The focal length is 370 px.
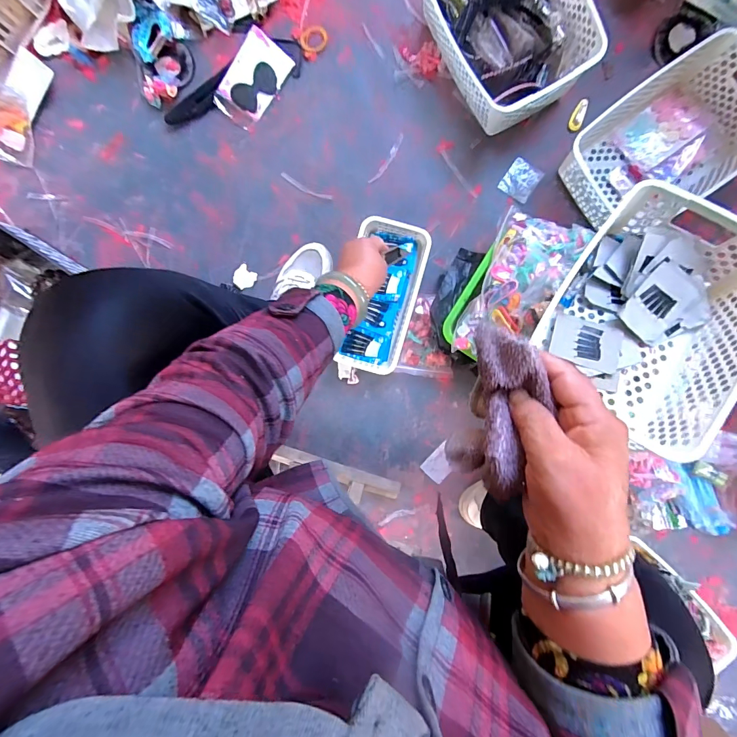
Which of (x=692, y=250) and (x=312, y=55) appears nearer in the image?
(x=692, y=250)

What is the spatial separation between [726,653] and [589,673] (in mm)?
731

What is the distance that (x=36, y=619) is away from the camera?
10.6 centimetres

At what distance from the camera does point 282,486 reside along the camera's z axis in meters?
0.406

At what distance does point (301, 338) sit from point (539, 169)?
0.600 m

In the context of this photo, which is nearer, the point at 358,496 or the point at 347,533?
the point at 347,533

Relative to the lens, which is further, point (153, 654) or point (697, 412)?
point (697, 412)

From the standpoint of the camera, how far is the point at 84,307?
0.282 meters

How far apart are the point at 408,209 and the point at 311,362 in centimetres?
47.4

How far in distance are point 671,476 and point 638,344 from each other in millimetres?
362

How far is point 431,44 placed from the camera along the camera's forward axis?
2.199 ft

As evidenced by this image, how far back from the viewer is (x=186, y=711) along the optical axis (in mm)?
117

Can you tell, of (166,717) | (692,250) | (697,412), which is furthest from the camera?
(692,250)

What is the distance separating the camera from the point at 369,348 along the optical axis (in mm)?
703

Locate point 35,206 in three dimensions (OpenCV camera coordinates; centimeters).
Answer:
(-65.7, -31.9, 73.7)

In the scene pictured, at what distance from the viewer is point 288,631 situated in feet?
0.568

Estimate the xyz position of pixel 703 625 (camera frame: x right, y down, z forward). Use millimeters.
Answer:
(579, 444, 645)

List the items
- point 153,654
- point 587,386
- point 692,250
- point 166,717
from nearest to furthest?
1. point 166,717
2. point 153,654
3. point 587,386
4. point 692,250

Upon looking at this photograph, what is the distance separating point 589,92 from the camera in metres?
0.677

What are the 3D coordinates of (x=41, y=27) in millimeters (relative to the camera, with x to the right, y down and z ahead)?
(-614, -640, 701)

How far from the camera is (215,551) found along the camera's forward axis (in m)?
0.171

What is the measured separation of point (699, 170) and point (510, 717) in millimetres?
883

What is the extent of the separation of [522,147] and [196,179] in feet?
2.035
